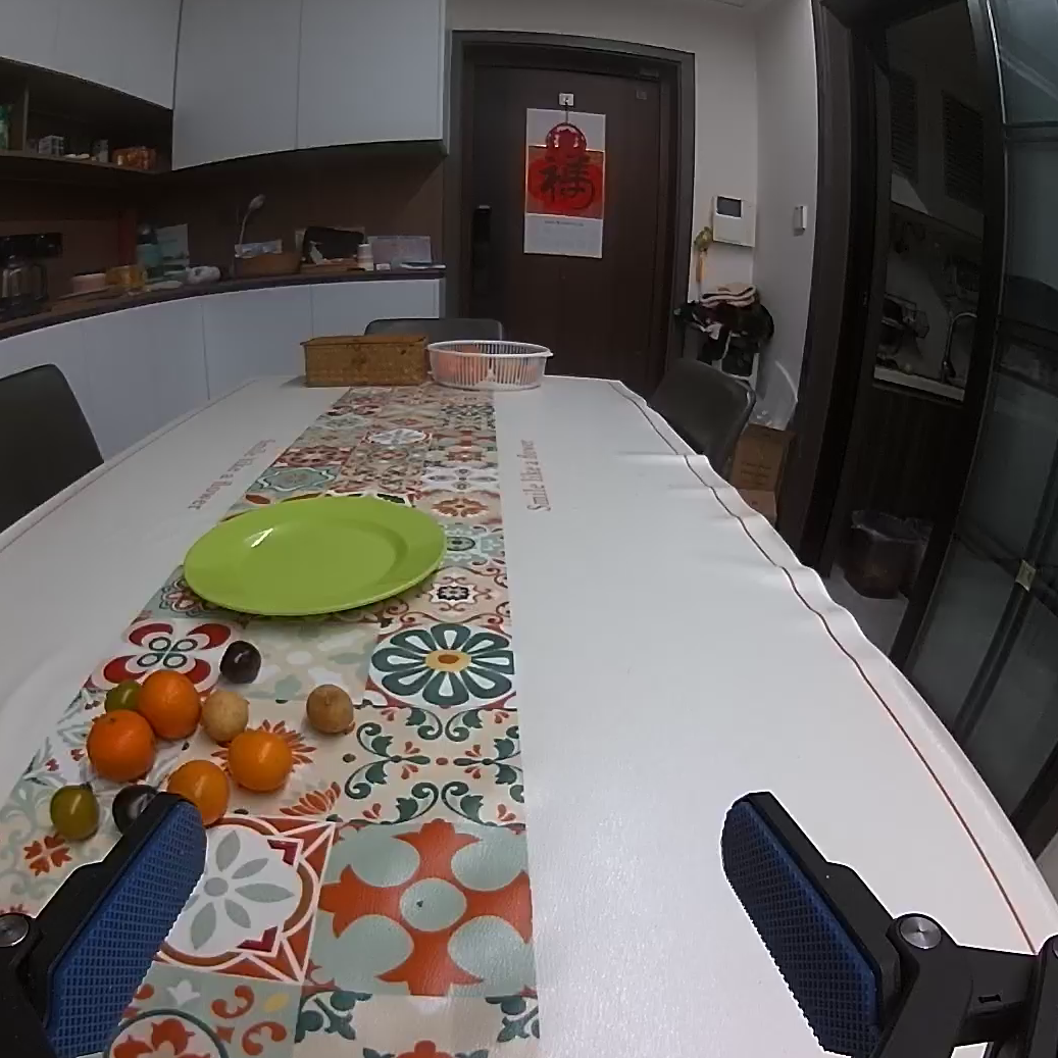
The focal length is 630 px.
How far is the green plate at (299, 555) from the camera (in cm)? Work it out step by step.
Physical span ≈ 21.6 cm
Opposite edges: (184, 570), (442, 541)
Span in the image = √((442 - 184)² + (570 - 541)²) = 260 px
Depth = focal length × physical span / span in the image = 630 × 21.6 / 260 = 52.3 cm
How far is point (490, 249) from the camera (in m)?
2.310
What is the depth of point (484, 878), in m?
0.263
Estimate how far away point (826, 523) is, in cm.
198.9
